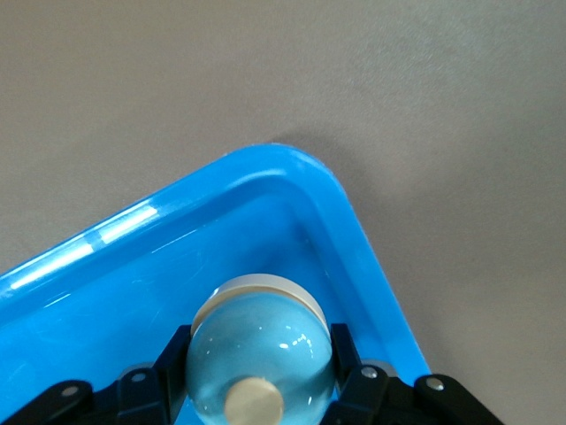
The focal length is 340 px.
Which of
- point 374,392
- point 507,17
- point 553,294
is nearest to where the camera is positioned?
point 374,392

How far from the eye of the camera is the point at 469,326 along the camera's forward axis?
0.190 m

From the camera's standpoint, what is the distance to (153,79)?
174mm

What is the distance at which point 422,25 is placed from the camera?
16.6 cm

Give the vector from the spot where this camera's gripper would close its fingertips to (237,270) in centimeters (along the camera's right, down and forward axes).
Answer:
(-1.5, -2.9, 2.1)

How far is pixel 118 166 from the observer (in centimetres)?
18.2

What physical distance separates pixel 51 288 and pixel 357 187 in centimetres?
16.1

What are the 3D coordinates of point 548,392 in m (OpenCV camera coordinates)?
(0.150, 0.102, 0.194)

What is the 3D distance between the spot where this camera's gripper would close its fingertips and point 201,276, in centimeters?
4.8

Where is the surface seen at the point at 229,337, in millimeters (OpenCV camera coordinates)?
(-19, 43, 118)

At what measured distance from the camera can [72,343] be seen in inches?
7.59

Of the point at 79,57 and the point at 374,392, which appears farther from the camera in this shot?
the point at 79,57

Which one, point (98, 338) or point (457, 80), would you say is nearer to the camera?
point (457, 80)

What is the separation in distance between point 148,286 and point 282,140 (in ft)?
0.353

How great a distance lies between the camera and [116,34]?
17.1 cm

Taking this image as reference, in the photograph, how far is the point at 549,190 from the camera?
0.176 meters

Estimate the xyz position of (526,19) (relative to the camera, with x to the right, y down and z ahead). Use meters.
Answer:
(0.117, -0.094, 0.164)

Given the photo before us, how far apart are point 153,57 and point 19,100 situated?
0.075 m

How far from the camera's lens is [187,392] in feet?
0.444

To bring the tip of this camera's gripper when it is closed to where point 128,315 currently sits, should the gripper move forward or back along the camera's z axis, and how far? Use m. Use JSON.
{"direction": "forward", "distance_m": 0.026}

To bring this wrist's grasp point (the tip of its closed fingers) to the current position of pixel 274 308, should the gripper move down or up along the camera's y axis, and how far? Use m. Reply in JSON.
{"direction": "up", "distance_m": 0.026}

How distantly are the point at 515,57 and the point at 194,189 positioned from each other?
0.548 feet

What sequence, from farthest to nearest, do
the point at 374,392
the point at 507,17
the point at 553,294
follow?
the point at 553,294, the point at 507,17, the point at 374,392

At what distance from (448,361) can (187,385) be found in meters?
0.147

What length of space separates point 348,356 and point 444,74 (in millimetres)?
141

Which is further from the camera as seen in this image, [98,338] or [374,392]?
[98,338]

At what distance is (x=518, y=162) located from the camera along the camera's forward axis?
0.175 metres
